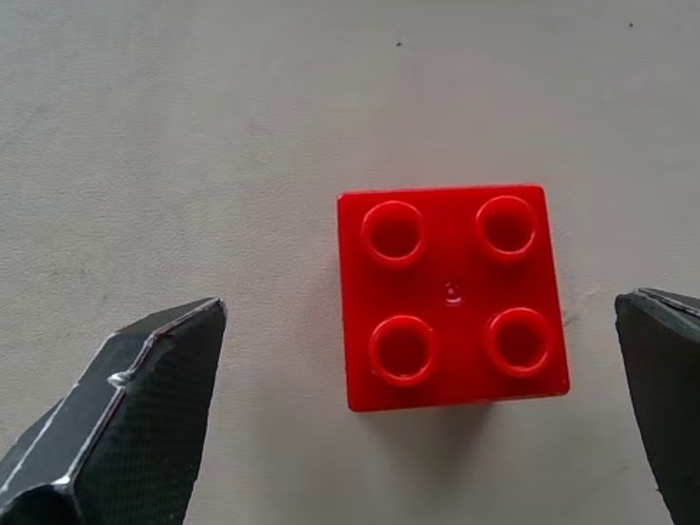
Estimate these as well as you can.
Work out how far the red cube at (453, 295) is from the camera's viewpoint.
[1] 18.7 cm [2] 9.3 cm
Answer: [2]
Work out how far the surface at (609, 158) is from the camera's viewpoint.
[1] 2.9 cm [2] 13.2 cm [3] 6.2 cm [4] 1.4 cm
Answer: [2]
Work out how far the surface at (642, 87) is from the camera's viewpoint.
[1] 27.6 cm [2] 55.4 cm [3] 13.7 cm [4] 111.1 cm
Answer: [3]
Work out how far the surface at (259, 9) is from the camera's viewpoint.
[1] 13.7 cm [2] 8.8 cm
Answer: [1]
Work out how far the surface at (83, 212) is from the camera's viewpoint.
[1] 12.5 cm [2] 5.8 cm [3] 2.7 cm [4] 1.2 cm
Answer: [1]
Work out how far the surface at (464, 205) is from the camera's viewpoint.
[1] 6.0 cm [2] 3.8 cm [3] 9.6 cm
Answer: [3]
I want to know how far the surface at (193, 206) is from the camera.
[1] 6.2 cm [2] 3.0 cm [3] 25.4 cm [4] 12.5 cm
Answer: [4]
